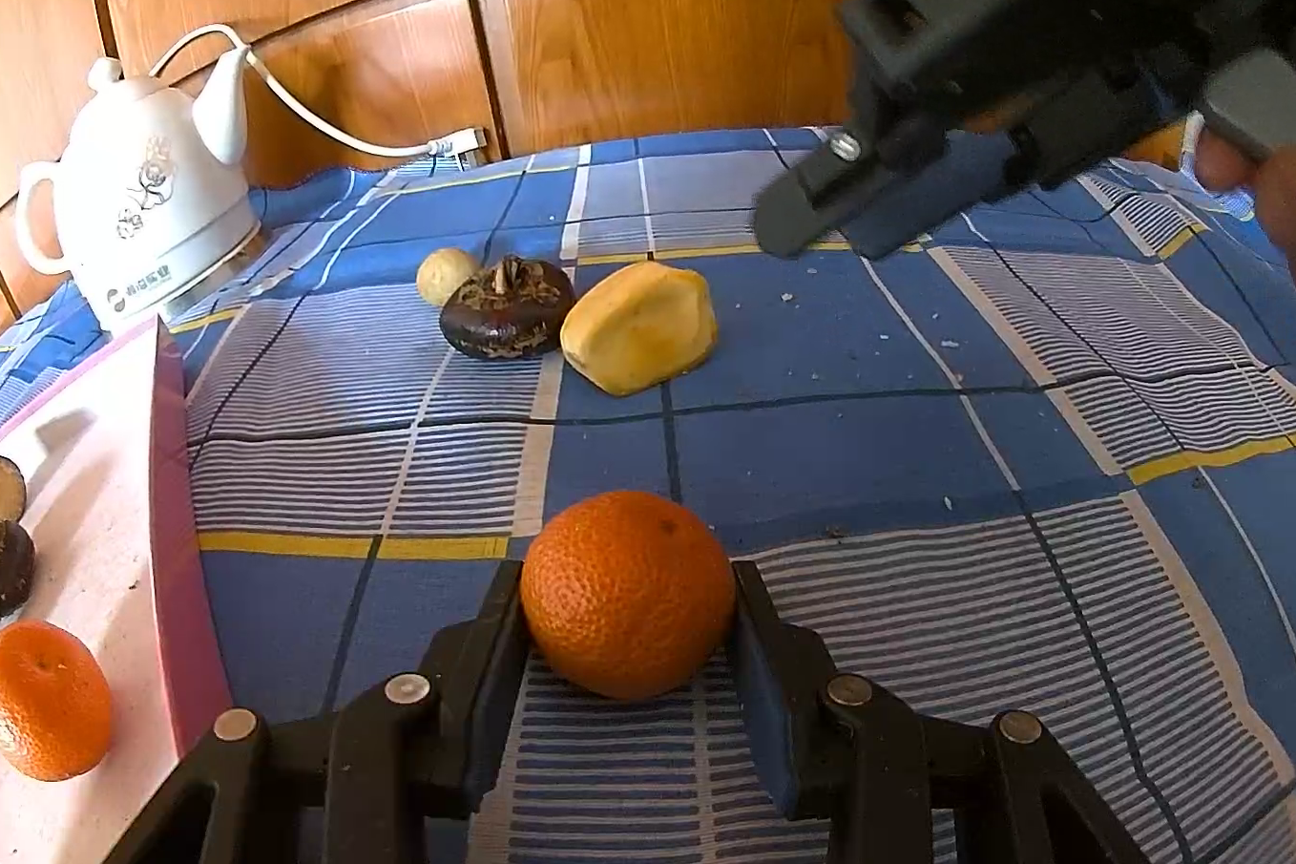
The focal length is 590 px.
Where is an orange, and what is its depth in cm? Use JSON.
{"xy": [626, 579], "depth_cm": 9.1}
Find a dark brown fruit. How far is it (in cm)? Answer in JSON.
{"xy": [510, 307], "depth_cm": 19.0}
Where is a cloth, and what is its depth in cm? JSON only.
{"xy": [1060, 458], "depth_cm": 14.0}
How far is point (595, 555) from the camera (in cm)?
9.4
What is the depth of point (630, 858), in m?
0.080
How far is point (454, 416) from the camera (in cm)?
17.9
